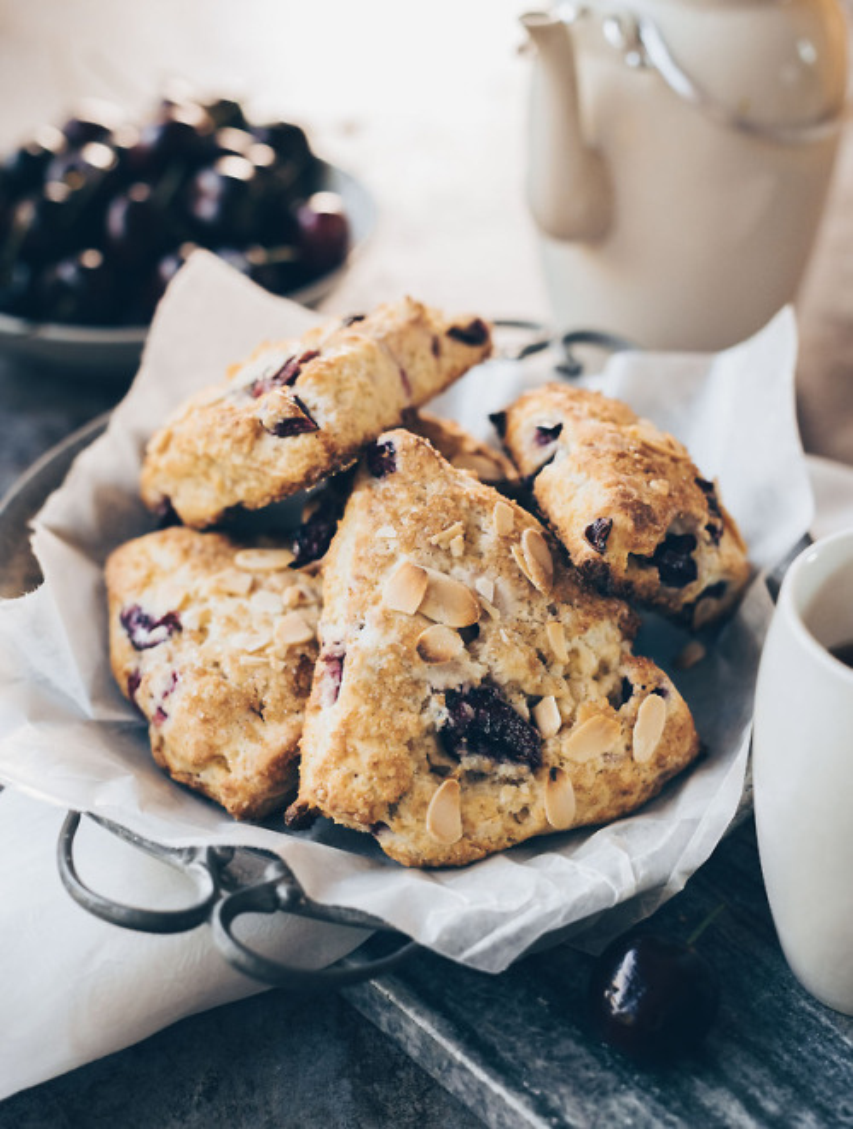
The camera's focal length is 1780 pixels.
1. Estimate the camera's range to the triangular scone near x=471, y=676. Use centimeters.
It's roughly 40.2cm from the lens.
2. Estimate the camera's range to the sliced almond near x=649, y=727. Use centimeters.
It's roughly 41.1cm from the lens.
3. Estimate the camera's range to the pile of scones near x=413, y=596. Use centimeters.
It's roughly 39.9cm from the lens.
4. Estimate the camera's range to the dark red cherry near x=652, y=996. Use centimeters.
It's roughly 38.1cm from the lens.
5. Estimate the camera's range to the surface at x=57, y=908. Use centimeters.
It's roughly 41.3cm from the lens.
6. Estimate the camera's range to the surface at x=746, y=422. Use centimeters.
It's roughly 50.0cm from the lens.
